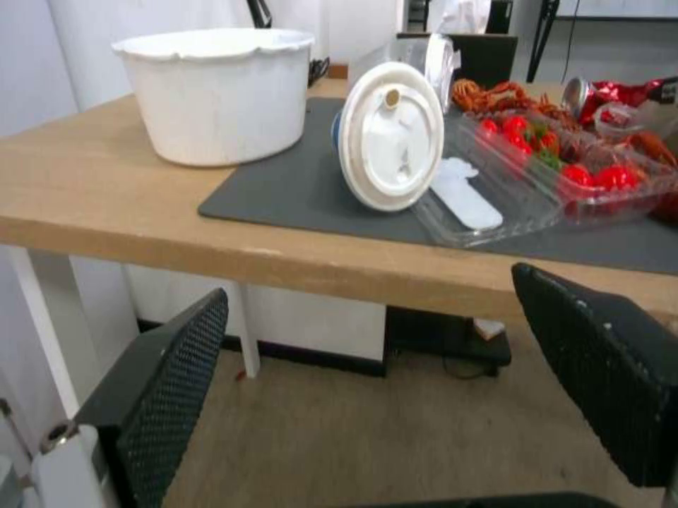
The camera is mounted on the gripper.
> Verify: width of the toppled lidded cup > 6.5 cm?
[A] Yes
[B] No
[A] Yes
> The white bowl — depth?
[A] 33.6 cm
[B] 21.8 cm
[A] 33.6 cm
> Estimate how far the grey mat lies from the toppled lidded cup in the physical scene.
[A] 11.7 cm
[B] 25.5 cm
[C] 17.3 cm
[A] 11.7 cm
